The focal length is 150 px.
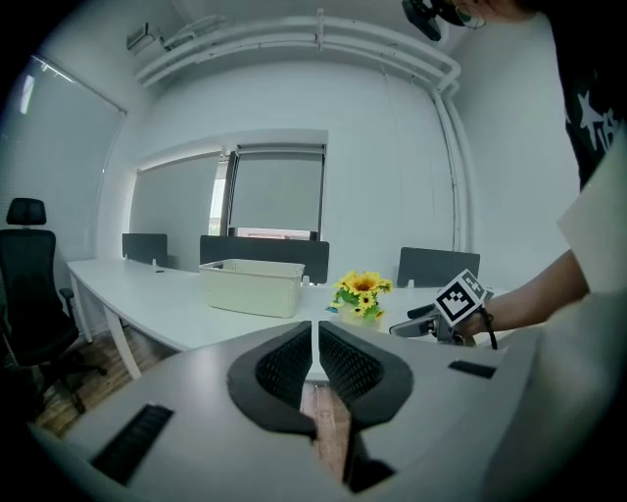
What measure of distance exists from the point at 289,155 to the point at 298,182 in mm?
247

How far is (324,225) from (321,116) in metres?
0.796

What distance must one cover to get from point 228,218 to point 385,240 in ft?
3.721

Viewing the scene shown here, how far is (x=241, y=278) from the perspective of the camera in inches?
16.55

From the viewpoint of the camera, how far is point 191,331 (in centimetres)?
29.7

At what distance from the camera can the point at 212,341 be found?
0.286 meters

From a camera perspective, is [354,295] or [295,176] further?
[295,176]

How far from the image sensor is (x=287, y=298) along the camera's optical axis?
0.430 m

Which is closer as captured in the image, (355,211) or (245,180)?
(355,211)

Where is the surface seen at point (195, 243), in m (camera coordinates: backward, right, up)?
(-0.976, -0.908, 0.056)

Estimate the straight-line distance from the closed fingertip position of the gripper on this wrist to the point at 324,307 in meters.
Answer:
0.458

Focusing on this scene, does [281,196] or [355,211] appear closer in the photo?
[355,211]

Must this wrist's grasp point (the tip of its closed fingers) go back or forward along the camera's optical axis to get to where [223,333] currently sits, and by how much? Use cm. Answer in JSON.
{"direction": "forward", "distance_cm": 21.6}

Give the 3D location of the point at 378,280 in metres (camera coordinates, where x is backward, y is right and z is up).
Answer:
(-0.381, 0.181, -0.082)

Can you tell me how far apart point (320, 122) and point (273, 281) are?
3.525 feet

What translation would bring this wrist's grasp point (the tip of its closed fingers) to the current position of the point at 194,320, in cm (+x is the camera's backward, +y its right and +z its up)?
(-24.1, -36.1, -15.4)

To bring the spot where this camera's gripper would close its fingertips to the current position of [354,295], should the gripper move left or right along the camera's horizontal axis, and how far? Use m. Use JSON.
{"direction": "right", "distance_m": 0.100}

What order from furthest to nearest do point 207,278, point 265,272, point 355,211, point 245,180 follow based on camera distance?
point 245,180 > point 355,211 > point 265,272 > point 207,278

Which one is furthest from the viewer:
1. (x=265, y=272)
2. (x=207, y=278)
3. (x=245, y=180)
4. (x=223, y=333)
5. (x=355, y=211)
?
(x=245, y=180)

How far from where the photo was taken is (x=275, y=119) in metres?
0.817

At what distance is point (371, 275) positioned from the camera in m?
0.397

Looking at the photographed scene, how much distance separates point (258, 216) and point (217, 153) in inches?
25.75

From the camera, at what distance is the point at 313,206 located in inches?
41.39

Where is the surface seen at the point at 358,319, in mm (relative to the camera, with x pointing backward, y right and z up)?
(-348, 116, -174)

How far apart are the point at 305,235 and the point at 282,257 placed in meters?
0.412

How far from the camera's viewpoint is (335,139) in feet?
2.744

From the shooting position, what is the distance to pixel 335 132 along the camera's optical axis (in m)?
0.835
